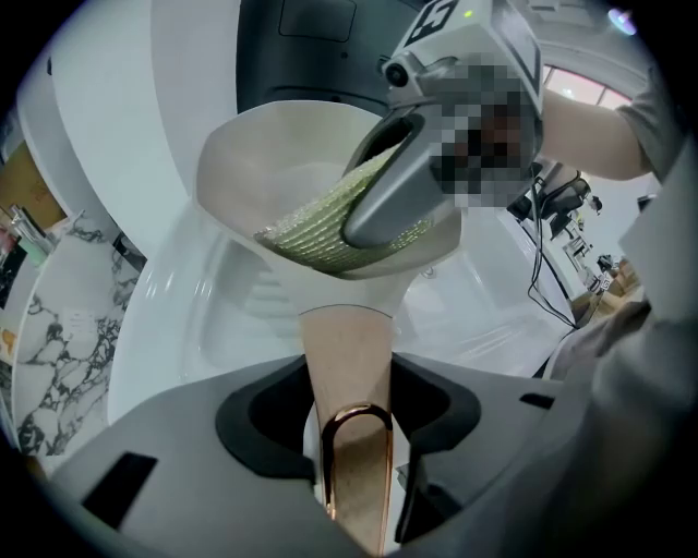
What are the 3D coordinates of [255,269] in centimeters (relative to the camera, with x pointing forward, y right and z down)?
(15.1, -9.3, -0.7)

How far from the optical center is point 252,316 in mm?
126

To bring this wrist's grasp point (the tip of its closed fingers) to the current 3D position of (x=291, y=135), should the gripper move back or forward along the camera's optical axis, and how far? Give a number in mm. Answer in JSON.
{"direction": "forward", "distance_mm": 87}

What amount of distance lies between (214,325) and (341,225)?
12.5 cm

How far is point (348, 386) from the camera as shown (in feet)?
0.228

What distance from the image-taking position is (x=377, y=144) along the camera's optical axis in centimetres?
9.6

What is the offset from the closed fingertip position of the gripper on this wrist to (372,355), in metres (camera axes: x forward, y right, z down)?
(-0.029, 0.004, -0.012)

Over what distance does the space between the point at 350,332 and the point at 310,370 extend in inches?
1.11

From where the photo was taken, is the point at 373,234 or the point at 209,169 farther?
the point at 209,169

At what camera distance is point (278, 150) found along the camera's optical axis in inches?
7.76

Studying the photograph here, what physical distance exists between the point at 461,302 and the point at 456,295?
2.2 centimetres

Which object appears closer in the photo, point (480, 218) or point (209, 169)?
point (209, 169)

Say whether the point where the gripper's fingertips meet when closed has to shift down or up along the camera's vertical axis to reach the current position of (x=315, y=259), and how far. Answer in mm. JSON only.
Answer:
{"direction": "up", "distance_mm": 64}

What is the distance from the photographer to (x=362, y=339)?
3.35 inches

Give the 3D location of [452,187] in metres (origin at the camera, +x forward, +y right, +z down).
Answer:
(0.066, 0.049, -0.042)

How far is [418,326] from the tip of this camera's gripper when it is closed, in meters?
0.260

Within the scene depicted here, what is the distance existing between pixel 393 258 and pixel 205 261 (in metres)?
0.169

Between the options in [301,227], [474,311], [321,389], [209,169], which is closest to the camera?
[321,389]

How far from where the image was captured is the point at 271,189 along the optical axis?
7.83 inches

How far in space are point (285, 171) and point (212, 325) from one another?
8.93 inches

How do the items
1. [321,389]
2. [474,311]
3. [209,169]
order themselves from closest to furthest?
1. [321,389]
2. [209,169]
3. [474,311]

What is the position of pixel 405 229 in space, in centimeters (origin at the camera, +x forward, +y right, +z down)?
(8.9, 3.2, -2.7)

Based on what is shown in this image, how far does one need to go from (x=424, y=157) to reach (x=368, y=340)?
3.69 inches

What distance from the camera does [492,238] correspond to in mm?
372

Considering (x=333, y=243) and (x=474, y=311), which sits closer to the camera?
(x=333, y=243)

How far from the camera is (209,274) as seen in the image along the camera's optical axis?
12.3 cm

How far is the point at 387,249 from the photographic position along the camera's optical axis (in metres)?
0.114
